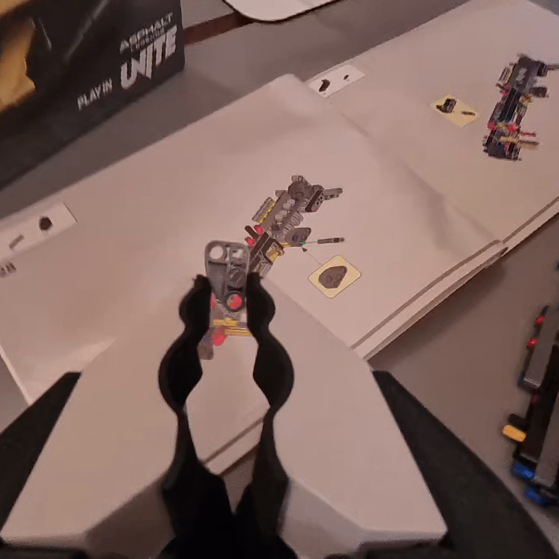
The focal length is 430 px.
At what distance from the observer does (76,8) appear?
0.25 m

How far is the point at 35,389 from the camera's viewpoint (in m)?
0.20

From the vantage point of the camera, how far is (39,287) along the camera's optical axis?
0.747 feet

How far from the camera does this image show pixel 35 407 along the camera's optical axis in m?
0.08

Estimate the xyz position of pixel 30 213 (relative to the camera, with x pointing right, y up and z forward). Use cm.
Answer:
(-15.5, 3.8, 25.5)

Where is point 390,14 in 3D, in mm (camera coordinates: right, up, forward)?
(89, 225, 427)

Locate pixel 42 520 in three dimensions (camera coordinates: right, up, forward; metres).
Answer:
(-0.036, -0.037, 0.057)

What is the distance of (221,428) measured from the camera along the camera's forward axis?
198 mm

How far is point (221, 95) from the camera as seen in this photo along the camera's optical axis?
1.114 ft

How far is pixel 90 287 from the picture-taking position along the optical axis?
232mm

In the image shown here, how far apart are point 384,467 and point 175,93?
0.33m

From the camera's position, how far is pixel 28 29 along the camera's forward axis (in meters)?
0.23

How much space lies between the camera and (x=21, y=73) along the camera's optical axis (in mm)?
240
